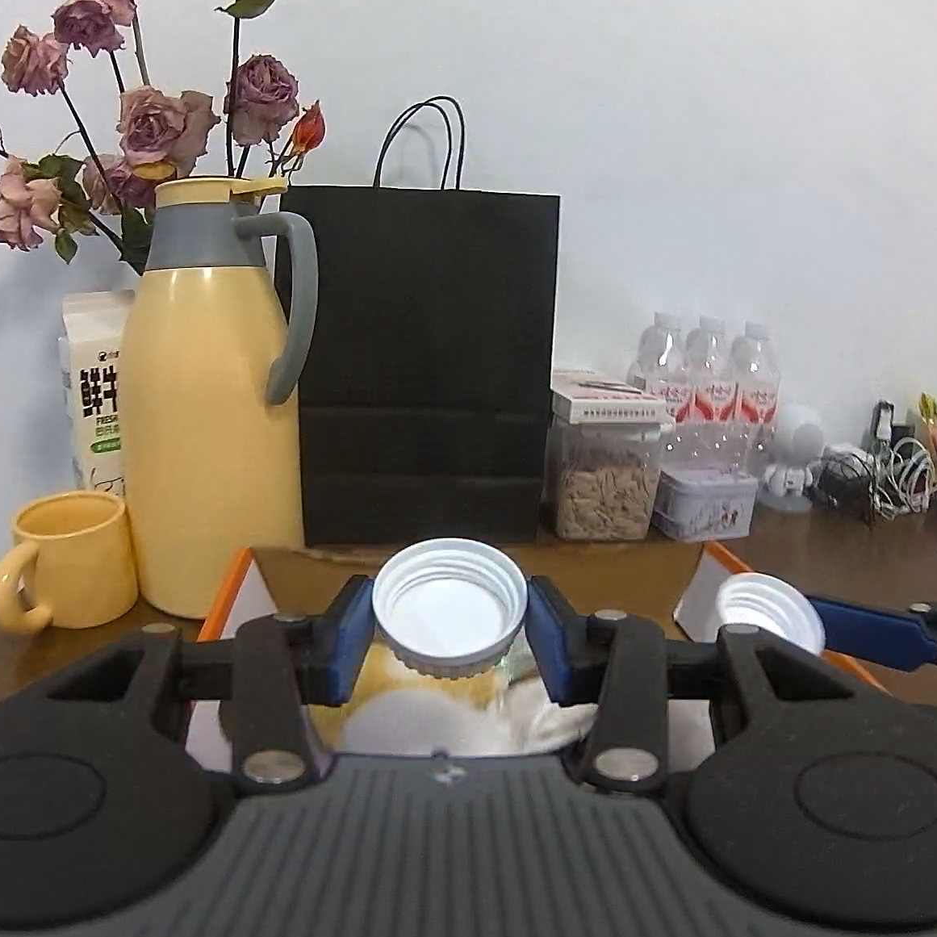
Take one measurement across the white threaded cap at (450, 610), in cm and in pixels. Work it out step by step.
Real size: about 3.4 cm
Opposite edges: (450, 538), (450, 678)
Apparent size = 678 - 538 = 140 px
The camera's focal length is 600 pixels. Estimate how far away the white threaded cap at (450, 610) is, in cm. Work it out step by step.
Depth = focal length * real size / apparent size = 600 * 3.4 / 140 = 14.6 cm
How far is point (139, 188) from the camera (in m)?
0.379
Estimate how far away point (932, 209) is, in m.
0.667
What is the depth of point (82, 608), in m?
0.367
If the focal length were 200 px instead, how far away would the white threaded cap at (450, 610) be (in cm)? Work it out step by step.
Depth = focal length * real size / apparent size = 200 * 3.4 / 140 = 4.9 cm
